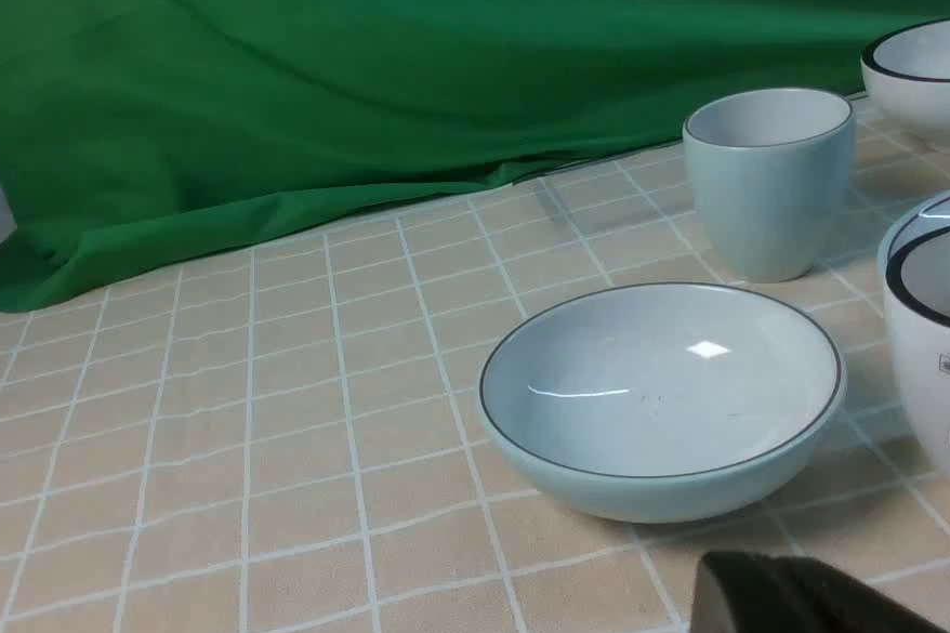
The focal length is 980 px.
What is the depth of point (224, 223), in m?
0.628
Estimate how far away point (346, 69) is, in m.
0.612
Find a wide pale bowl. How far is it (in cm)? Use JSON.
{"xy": [658, 396], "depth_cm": 40.1}
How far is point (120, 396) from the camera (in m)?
0.505
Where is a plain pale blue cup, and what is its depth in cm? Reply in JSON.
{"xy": [769, 181], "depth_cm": 42.6}
